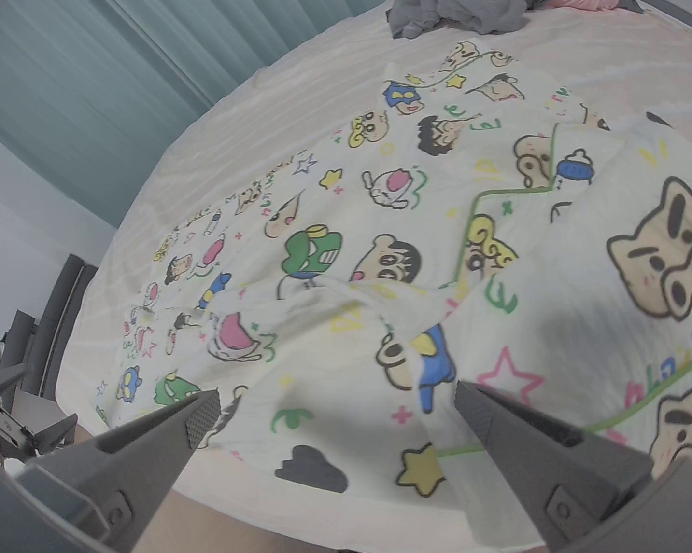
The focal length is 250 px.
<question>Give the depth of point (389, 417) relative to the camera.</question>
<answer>9.9 cm</answer>
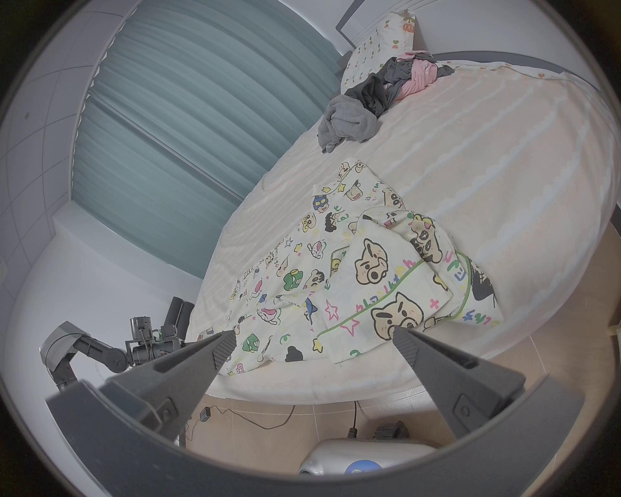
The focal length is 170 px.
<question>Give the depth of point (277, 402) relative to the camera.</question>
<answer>23.5 cm</answer>
